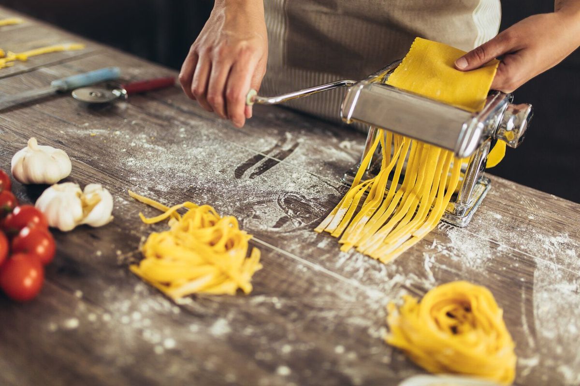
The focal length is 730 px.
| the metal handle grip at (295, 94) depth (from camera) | 90.7 cm |
